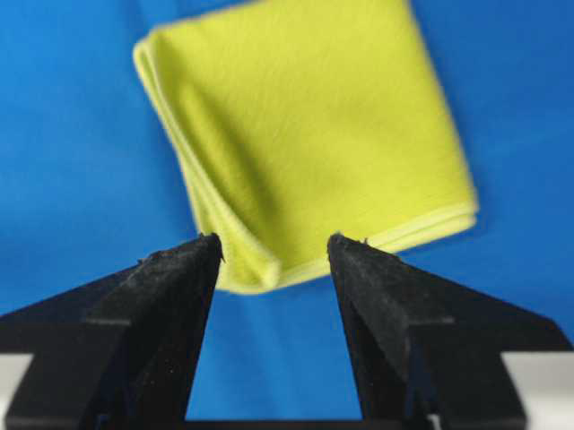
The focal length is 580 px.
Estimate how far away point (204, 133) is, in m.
0.303
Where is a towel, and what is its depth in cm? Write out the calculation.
Location: (301, 109)
Endpoints: (181, 170), (440, 88)
Size in the image = sqrt((440 - 181)^2 + (170 - 88)^2) = 272 px
Physical size ≈ 14.4 cm
Distance = focal length * physical size / size in the image = 580 * 14.4 / 272 = 30.7 cm
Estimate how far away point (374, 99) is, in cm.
30.8
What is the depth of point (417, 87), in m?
0.308
